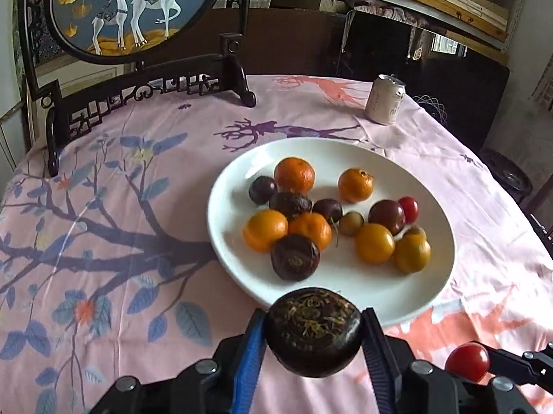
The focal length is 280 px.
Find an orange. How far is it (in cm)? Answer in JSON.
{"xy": [266, 227], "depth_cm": 23.7}
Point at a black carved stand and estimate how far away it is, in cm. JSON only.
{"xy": [170, 73], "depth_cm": 37.9}
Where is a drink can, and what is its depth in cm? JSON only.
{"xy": [389, 90], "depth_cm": 44.2}
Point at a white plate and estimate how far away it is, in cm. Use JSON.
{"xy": [399, 296], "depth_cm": 24.7}
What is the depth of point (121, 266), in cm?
22.3
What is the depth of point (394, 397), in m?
0.068
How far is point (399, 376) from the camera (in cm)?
7.4
